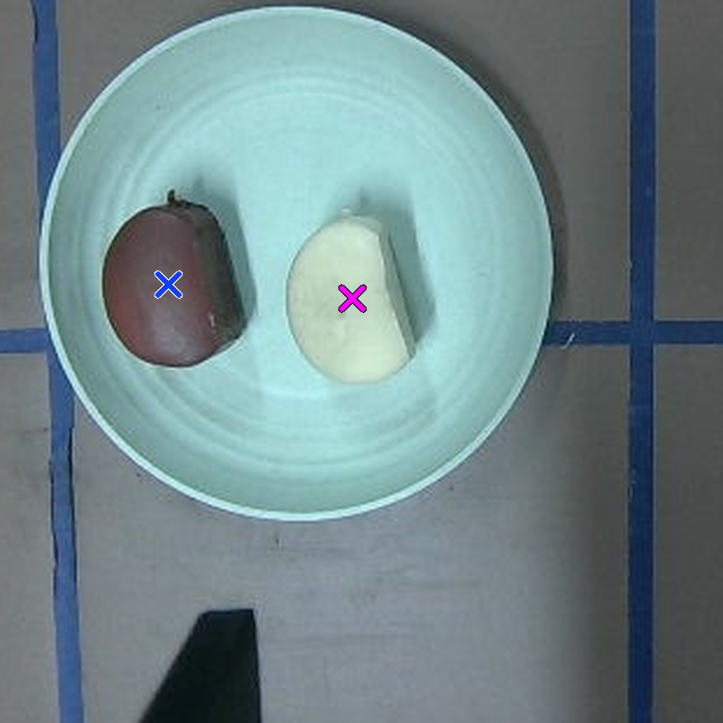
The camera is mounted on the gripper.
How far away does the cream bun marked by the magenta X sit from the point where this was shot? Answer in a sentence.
The range from the camera to the cream bun marked by the magenta X is 40.2cm.
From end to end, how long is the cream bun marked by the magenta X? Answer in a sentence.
The longest visible dimension of the cream bun marked by the magenta X is 6.1cm.
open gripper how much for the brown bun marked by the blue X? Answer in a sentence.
Side to side, the width of the brown bun marked by the blue X is about 5.0cm.
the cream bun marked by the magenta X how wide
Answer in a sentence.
To fit around the cream bun marked by the magenta X, the fingers should spread 4.3cm.
